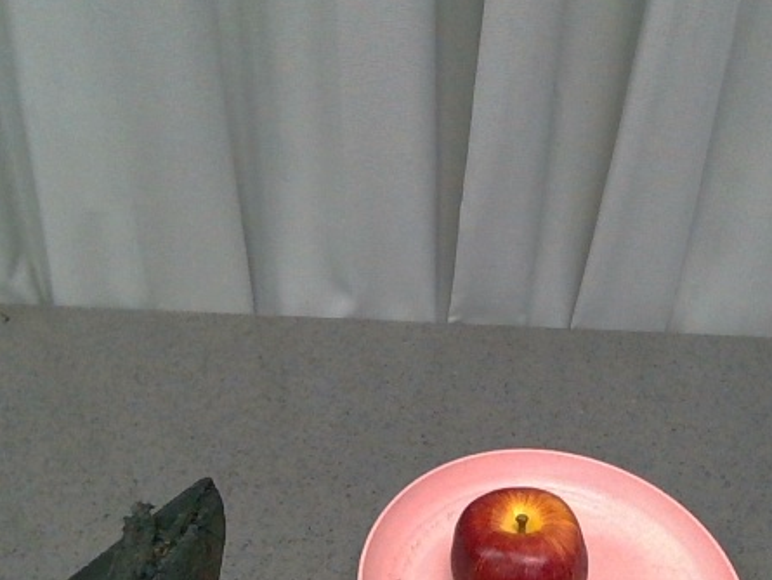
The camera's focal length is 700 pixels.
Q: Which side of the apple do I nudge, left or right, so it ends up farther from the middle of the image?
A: left
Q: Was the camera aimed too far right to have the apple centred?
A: no
